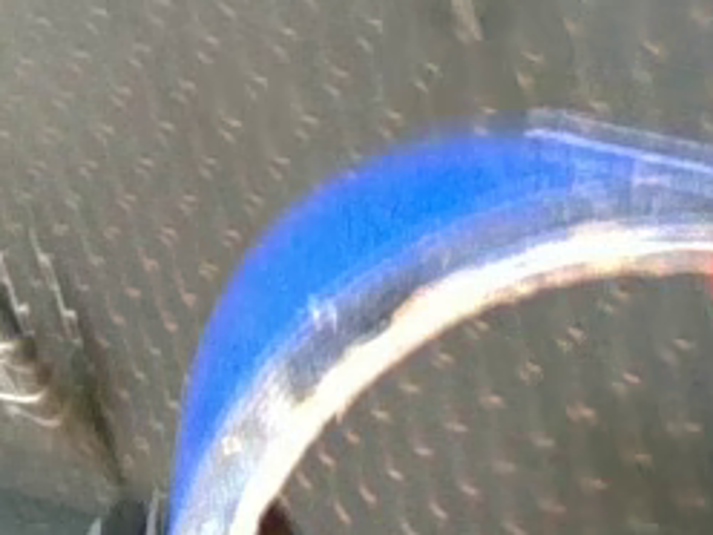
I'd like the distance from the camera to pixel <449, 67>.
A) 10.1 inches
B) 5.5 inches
A
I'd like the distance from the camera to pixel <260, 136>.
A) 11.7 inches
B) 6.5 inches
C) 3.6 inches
A
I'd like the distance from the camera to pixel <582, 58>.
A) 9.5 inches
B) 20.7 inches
A
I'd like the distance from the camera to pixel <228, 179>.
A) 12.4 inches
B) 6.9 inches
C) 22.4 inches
A
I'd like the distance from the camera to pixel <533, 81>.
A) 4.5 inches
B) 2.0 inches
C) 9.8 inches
C
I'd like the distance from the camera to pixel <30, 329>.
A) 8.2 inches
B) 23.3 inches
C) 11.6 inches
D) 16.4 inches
D
